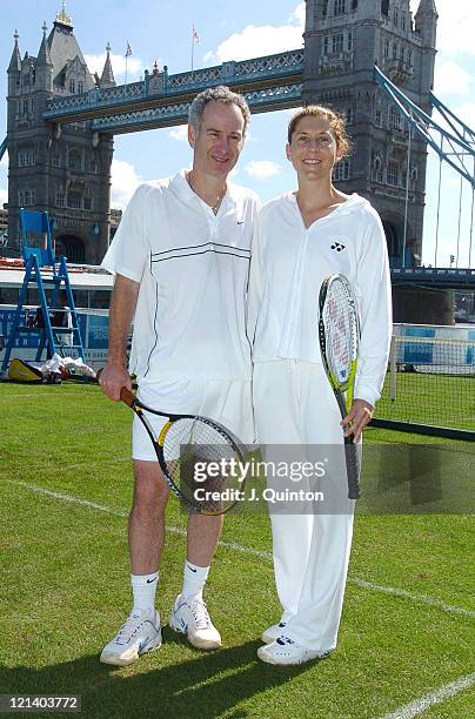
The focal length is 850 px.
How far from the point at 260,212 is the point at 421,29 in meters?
77.3

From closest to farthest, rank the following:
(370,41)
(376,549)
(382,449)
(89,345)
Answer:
1. (376,549)
2. (382,449)
3. (89,345)
4. (370,41)

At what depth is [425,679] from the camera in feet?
12.2

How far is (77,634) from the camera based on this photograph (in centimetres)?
410

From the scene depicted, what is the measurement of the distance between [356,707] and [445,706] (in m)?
0.37

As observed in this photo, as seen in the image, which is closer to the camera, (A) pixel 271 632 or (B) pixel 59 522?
(A) pixel 271 632

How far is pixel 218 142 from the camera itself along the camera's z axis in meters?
3.90

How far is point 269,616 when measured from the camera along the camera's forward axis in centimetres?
440

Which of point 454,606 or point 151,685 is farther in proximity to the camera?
point 454,606

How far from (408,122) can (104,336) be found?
48050 millimetres

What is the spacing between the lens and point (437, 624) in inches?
171

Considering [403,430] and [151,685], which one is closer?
[151,685]

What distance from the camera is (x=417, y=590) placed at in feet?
15.9

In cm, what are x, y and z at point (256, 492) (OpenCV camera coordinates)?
(16, 108, 693)

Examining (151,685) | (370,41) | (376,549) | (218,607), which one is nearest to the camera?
(151,685)

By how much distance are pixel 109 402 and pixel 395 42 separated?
2475 inches

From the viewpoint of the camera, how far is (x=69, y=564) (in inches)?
202

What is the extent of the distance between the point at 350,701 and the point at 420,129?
61.4m

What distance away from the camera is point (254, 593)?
471cm

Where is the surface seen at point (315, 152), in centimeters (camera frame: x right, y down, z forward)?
(35, -93, 382)

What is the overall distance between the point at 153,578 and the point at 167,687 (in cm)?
55

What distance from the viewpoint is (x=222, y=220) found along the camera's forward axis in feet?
12.9

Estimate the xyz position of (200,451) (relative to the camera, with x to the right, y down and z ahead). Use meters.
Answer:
(-0.17, 0.42, 3.87)
